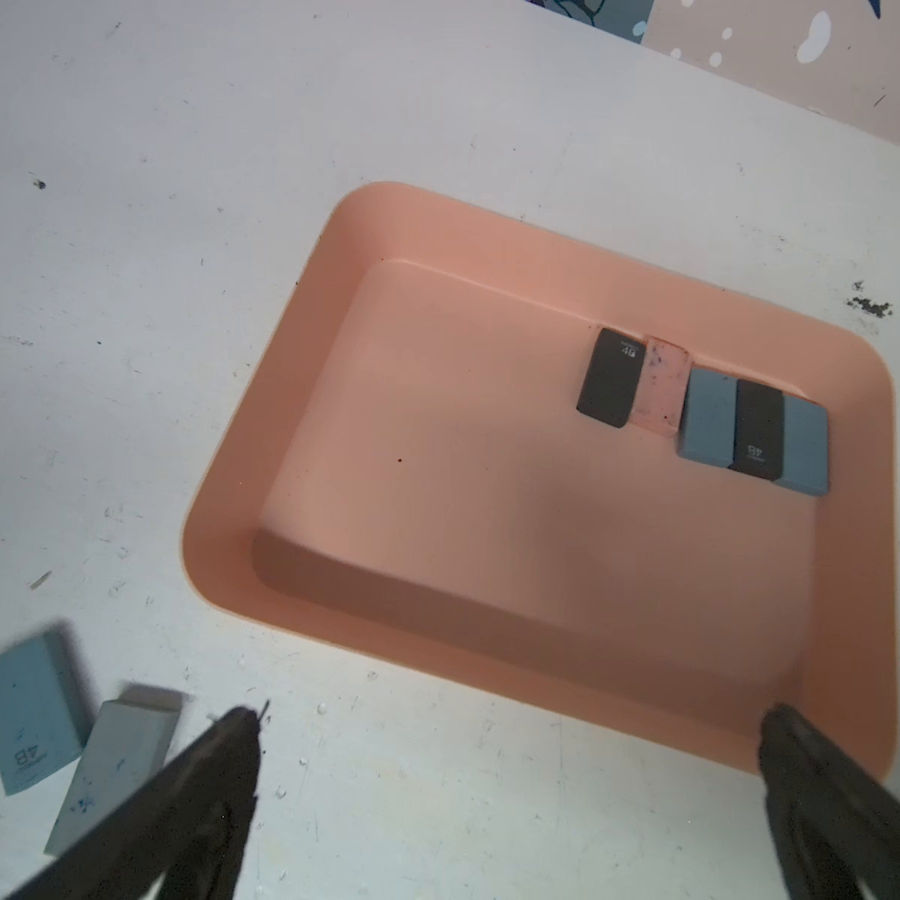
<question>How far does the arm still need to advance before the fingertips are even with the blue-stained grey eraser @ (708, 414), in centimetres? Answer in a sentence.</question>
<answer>Counting only the direction the gripper points, the blue-stained grey eraser @ (708, 414) is ahead of the jaw tips by 17.0 centimetres.</answer>
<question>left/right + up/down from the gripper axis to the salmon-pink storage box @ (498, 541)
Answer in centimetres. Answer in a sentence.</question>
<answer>To line the gripper up with the salmon-pink storage box @ (498, 541) in its own frame, it should move 0.8 centimetres left and 5.1 centimetres down.</answer>
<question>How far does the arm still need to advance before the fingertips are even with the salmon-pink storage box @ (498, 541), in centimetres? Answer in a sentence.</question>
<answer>Counting only the direction the gripper points, the salmon-pink storage box @ (498, 541) is ahead of the jaw tips by 12.4 centimetres.</answer>
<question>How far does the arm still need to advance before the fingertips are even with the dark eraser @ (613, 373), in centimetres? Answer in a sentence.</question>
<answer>Counting only the direction the gripper points, the dark eraser @ (613, 373) is ahead of the jaw tips by 17.8 centimetres.</answer>
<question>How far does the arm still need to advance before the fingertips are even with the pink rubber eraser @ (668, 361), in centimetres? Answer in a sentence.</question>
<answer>Counting only the direction the gripper points, the pink rubber eraser @ (668, 361) is ahead of the jaw tips by 18.8 centimetres.</answer>
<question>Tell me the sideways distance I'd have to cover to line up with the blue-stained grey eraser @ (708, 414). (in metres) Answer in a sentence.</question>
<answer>The off-center distance of the blue-stained grey eraser @ (708, 414) from the gripper centerline is 0.096 metres right.</answer>
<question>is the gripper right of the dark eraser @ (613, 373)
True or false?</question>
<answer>false</answer>
